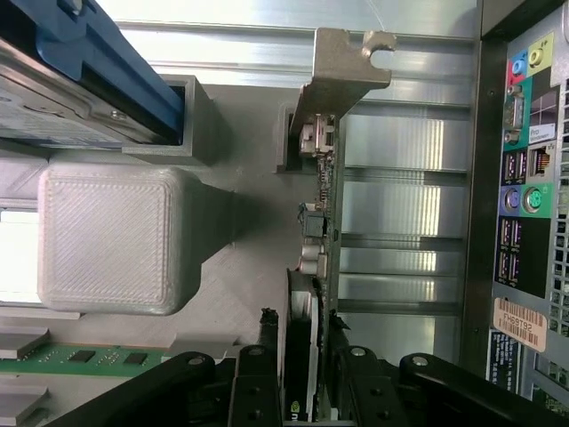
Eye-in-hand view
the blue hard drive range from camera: 0.082 m.
